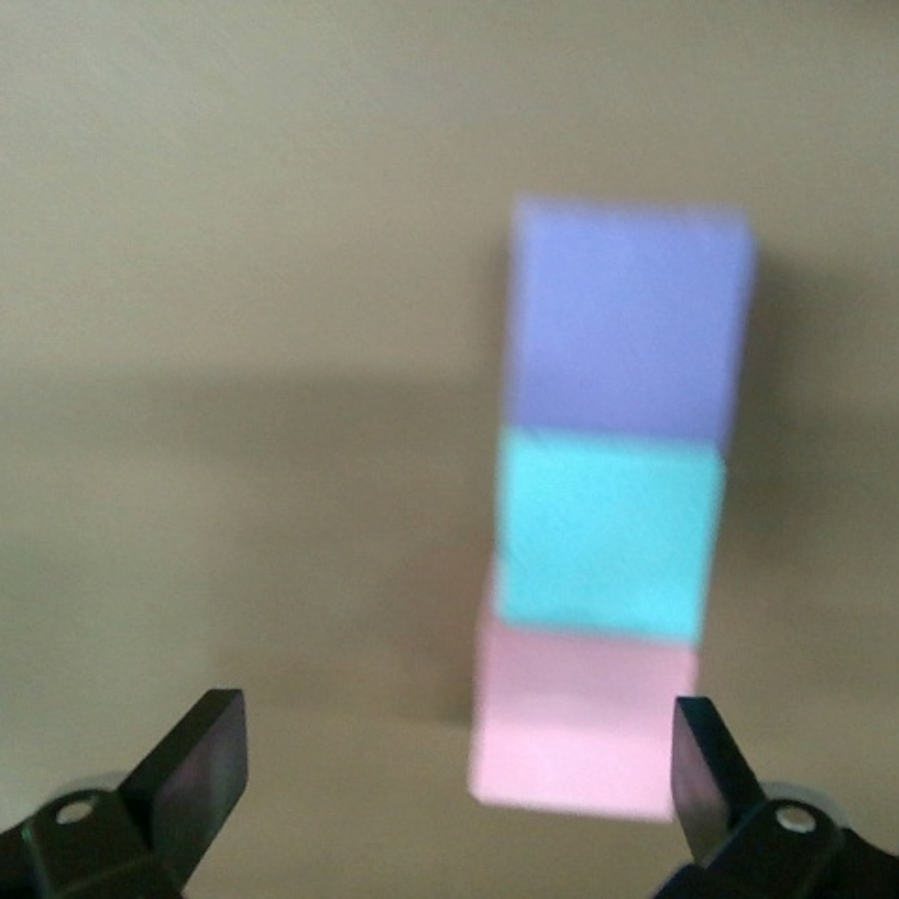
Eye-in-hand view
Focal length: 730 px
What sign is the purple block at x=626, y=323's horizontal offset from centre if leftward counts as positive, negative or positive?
negative
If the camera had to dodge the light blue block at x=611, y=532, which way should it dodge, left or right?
left
